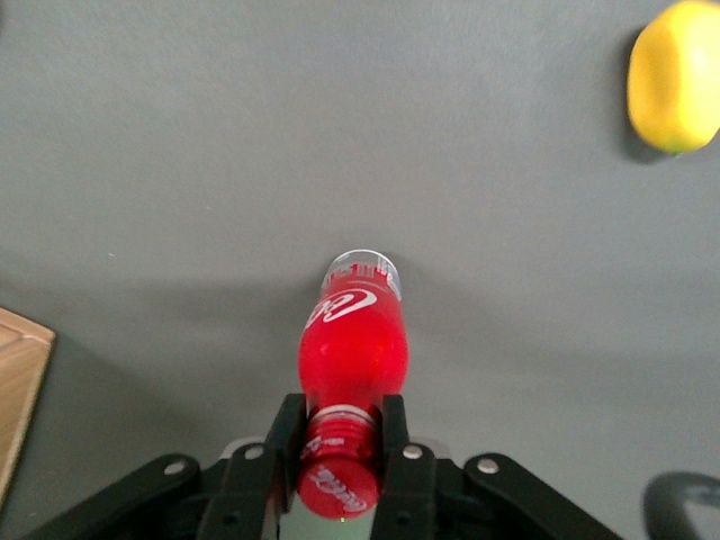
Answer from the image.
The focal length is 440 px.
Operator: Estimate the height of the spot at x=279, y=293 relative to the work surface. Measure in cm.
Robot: 0.0 centimeters
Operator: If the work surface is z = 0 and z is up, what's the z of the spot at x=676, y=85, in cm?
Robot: 3.8 centimeters
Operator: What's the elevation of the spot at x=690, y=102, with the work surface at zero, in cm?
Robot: 4.2 centimeters
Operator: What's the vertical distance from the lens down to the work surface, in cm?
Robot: 31.1 centimeters
